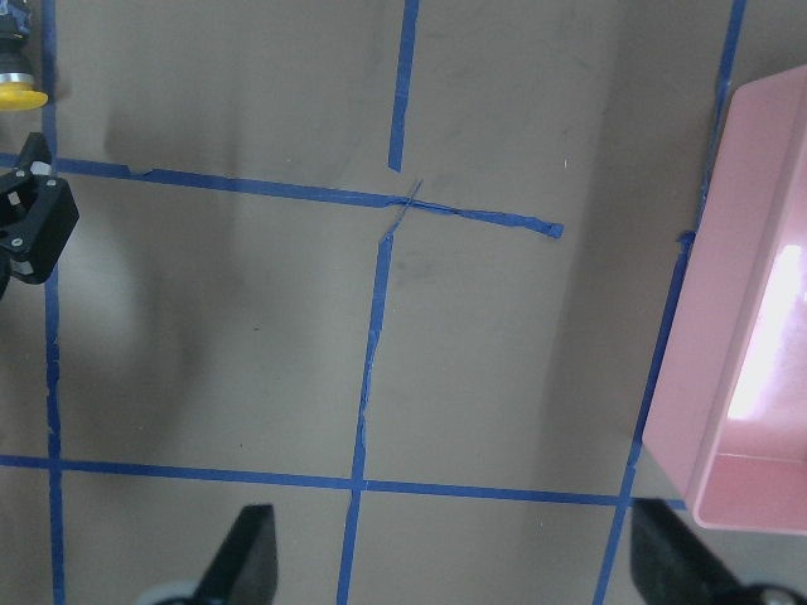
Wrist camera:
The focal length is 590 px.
Determine if the yellow cap at (18,95) is positioned left of the end effector.
Answer: Yep.
How much more must the gripper move forward for its fingers to be level with the yellow cap at (18,95) (centimeters)? Leave out the unit.
Answer: 22.6
